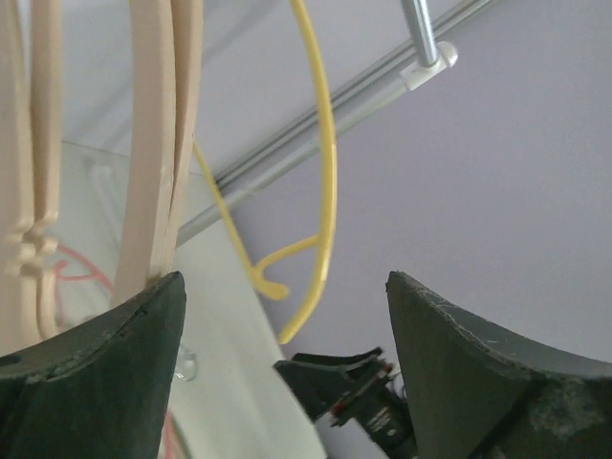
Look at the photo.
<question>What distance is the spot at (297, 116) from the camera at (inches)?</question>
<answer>The spot at (297, 116) sits about 37.8 in away.</answer>
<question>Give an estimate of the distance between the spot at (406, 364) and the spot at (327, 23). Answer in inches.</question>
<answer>Straight line: 28.0 in.</answer>
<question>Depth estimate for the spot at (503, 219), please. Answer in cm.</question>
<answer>About 81.3 cm from the camera.</answer>
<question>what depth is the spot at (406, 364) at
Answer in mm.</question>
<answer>That's 127 mm.</answer>
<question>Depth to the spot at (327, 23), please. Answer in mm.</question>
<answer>About 714 mm.</answer>
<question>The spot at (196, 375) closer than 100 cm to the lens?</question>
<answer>Yes</answer>
